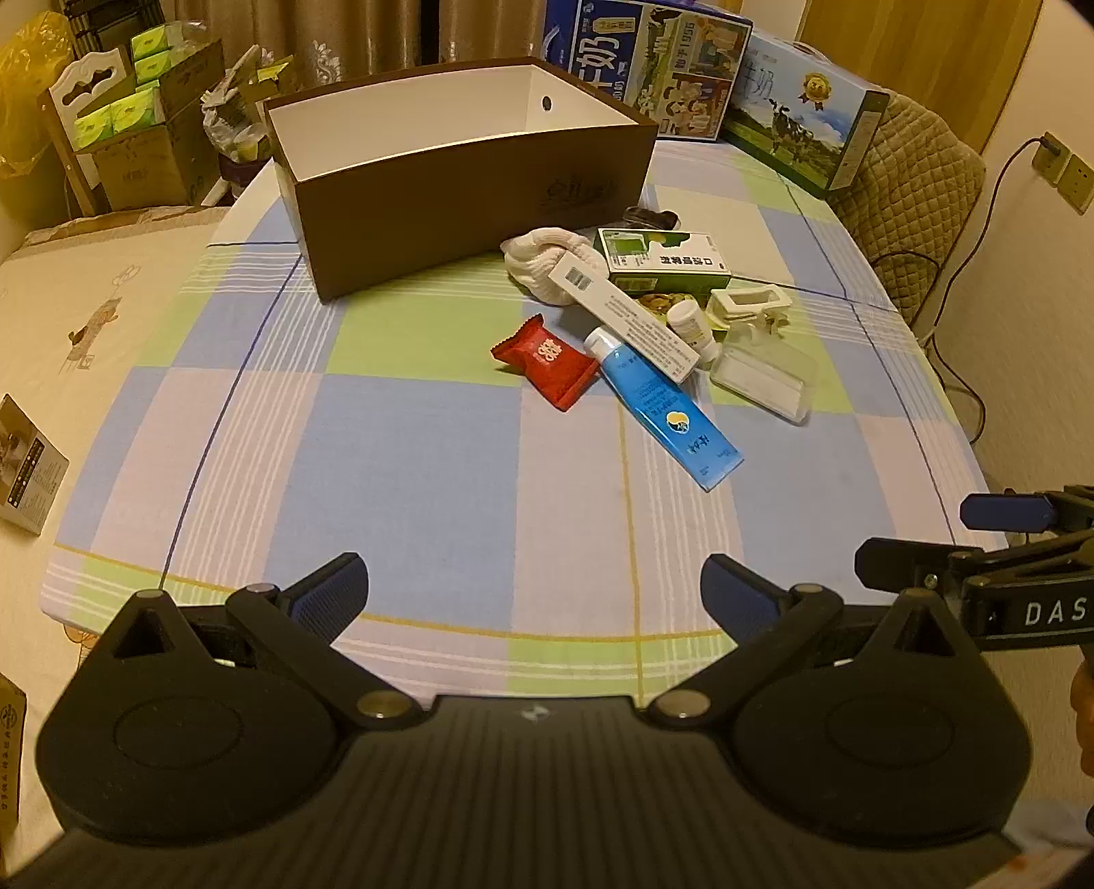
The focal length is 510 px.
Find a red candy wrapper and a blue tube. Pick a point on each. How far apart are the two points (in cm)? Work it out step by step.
Red candy wrapper: pixel (556, 368), depth ~ 35.7 cm
Blue tube: pixel (651, 396), depth ~ 36.1 cm
Offset in the image plane ~ 7.1 cm
Depth offset = 36.1 - 35.7 = 0.4 cm
Total distance = sqrt(offset in the image plane**2 + depth offset**2) = sqrt(7.1**2 + 0.4**2) = 7.1 cm
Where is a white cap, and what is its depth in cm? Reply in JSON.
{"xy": [602, 340], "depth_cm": 36.8}
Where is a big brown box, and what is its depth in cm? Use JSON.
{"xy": [404, 171], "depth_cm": 34.2}
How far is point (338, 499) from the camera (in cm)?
30.1
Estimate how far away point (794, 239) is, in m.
0.552
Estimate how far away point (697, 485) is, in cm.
33.4
